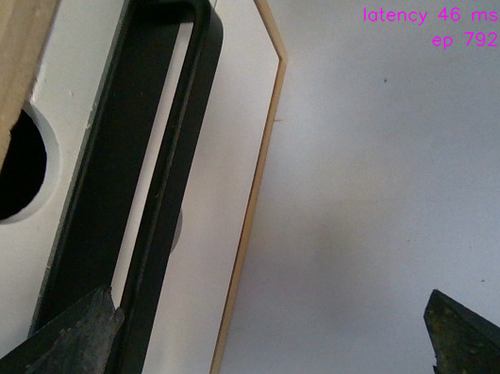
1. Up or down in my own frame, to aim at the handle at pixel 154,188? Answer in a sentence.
Go up.
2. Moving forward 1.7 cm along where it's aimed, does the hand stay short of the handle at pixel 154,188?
yes
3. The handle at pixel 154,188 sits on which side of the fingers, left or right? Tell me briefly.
Left, I think.
